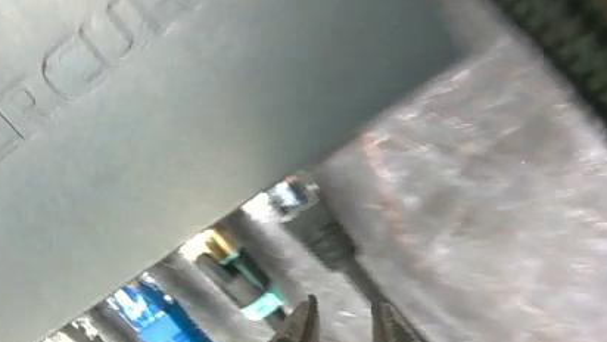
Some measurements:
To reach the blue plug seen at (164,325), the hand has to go left.
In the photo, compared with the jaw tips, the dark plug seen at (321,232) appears higher.
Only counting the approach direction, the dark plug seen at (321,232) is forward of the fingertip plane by 27 millimetres.
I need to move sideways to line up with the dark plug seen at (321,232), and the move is 7 millimetres left.
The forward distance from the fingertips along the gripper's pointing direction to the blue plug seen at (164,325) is 11 millimetres.
